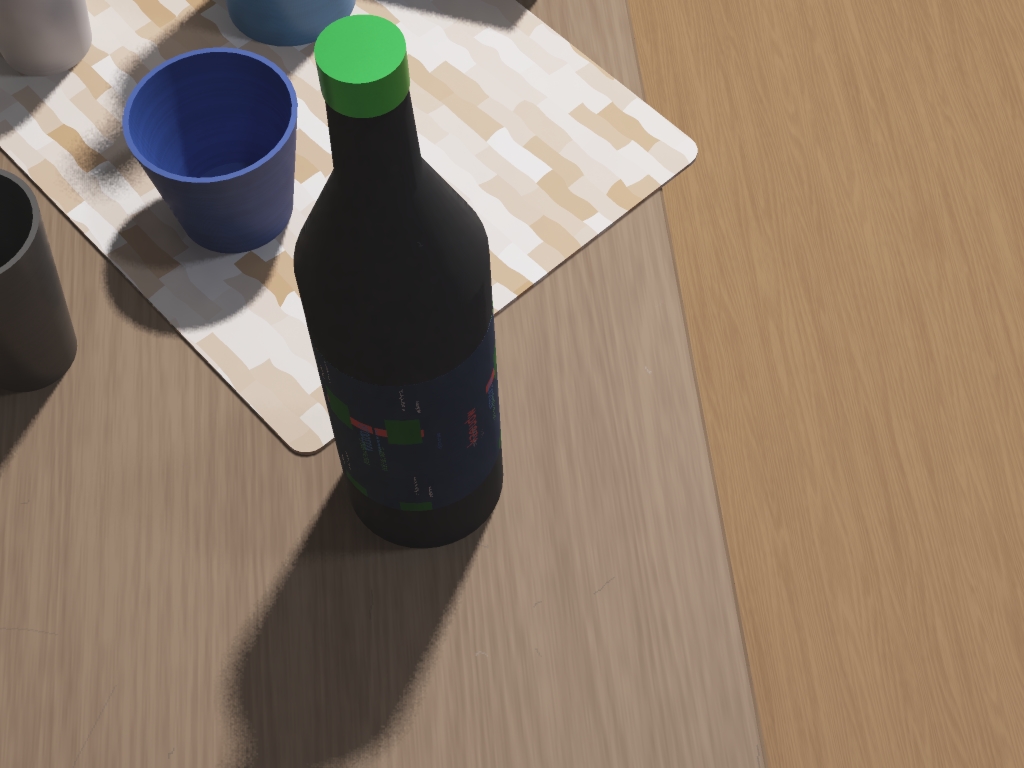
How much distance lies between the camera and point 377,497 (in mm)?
725

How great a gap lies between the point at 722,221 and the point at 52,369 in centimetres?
107.8

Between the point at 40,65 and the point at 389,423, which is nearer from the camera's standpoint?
the point at 389,423

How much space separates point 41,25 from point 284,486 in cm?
30.2

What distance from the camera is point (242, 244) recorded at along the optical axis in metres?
0.841

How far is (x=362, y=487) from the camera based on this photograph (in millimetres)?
726

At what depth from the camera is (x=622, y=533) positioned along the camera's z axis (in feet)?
2.503

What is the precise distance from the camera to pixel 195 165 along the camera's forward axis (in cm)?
86.4

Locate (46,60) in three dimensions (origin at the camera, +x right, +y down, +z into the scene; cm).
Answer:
(-26.2, -18.2, 90.4)

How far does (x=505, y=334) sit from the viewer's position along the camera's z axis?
2.698 feet

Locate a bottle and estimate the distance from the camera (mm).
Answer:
(398,305), 594 mm

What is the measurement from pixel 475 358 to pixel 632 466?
0.163 meters

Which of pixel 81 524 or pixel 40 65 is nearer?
pixel 81 524

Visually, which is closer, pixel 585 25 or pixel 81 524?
pixel 81 524

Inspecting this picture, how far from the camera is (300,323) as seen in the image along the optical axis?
825mm

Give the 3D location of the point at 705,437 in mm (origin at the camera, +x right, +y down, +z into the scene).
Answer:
(95, 26, 789)

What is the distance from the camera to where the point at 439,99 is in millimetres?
900
